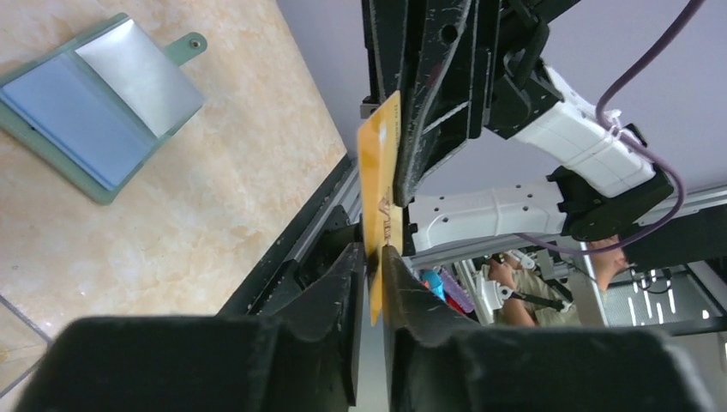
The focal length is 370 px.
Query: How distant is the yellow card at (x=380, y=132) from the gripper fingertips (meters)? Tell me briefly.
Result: The yellow card at (x=380, y=132) sits 0.050m from the gripper's fingertips.
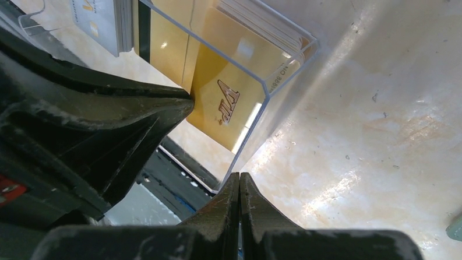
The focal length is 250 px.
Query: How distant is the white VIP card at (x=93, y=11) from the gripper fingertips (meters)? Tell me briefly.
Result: The white VIP card at (x=93, y=11) sits 0.167m from the gripper's fingertips.
